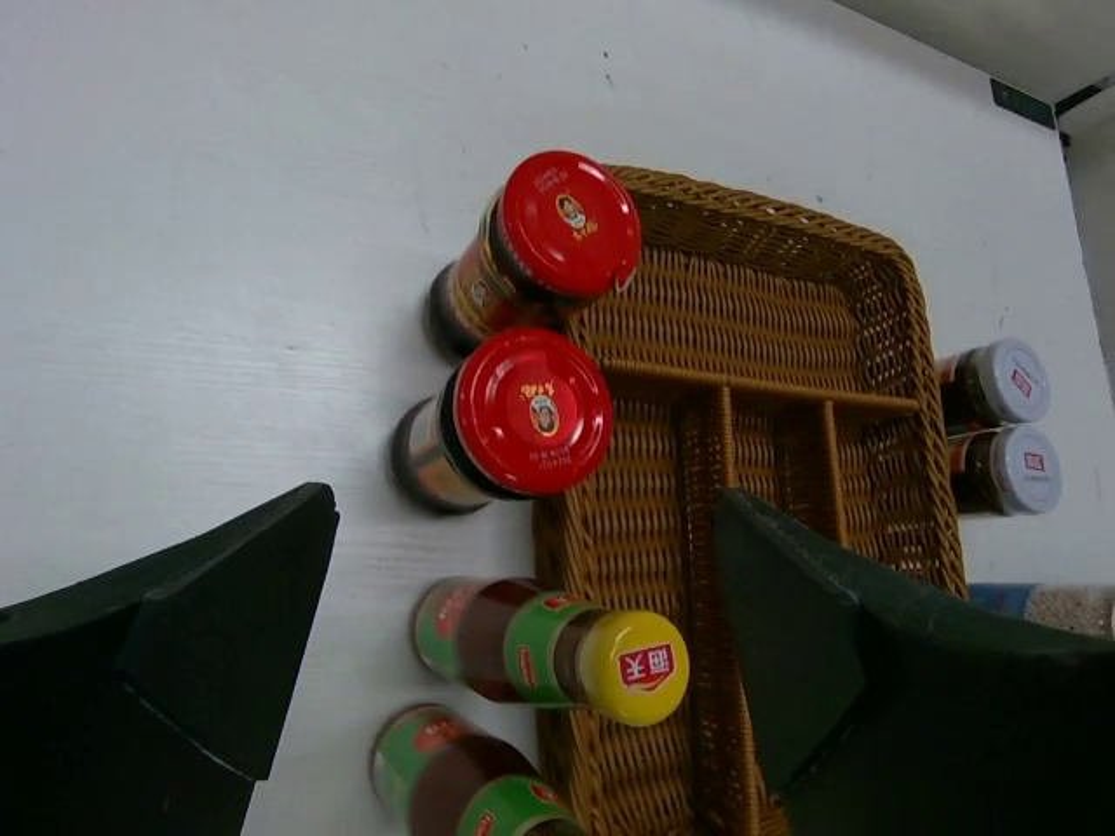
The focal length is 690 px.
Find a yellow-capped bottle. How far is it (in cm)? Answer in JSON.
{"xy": [516, 640], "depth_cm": 24.4}
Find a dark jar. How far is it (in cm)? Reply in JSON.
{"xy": [1004, 469], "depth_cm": 44.7}
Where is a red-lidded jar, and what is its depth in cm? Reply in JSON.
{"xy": [516, 427], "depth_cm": 25.9}
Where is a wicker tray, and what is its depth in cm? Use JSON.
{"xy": [763, 356], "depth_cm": 49.1}
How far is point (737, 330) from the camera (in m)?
0.486
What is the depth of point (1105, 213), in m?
0.761
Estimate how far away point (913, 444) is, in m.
0.479
